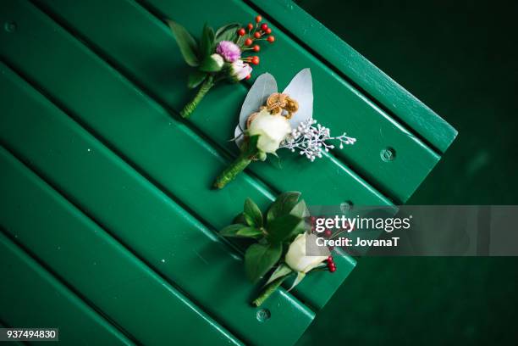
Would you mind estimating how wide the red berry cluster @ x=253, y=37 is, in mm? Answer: Close to 29 millimeters.
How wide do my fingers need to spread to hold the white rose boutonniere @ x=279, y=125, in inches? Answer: Just about 3.8 inches.
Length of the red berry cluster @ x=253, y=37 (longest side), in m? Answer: Estimated 0.051 meters.
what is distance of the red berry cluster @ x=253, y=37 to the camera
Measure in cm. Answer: 62.8 centimeters or so.
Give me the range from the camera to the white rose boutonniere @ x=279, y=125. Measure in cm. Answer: Looks like 59.7 centimeters.
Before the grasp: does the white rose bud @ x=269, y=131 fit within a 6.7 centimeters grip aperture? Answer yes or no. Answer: yes
